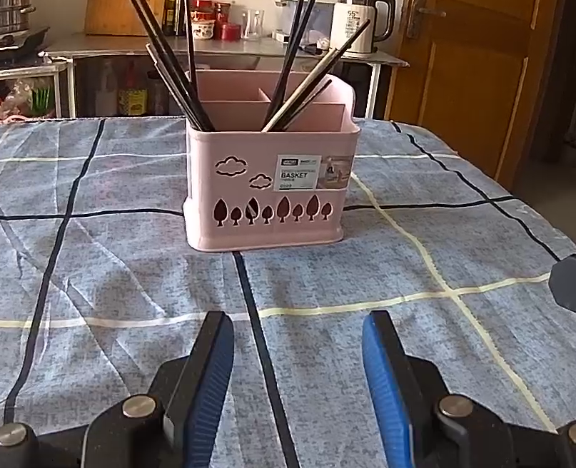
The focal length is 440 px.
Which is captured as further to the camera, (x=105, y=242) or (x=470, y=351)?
(x=105, y=242)

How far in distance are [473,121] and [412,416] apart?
6.225 ft

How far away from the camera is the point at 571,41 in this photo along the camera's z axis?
250.9 centimetres

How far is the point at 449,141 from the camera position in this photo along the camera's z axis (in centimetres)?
175.6

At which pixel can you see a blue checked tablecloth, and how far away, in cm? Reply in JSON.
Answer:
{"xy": [78, 310], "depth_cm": 29.8}

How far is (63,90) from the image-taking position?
3.909 feet

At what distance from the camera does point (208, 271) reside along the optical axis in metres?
0.360

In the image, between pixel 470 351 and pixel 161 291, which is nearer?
pixel 470 351

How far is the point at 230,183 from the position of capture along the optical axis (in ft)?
1.200

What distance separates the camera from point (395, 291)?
1.182 ft

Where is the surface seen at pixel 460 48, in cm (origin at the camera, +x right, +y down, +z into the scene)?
(68.2, -72.7, 153.0)

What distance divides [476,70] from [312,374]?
1.704m

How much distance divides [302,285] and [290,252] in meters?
0.046

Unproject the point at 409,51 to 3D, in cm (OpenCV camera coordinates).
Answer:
(45.2, -68.1, 149.6)

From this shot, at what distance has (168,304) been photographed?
322 millimetres

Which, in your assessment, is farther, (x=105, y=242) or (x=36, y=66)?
(x=36, y=66)

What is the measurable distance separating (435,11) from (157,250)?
149.6 cm

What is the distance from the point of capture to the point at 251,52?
4.294 feet

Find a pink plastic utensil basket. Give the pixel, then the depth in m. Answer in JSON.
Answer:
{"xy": [268, 185], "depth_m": 0.377}
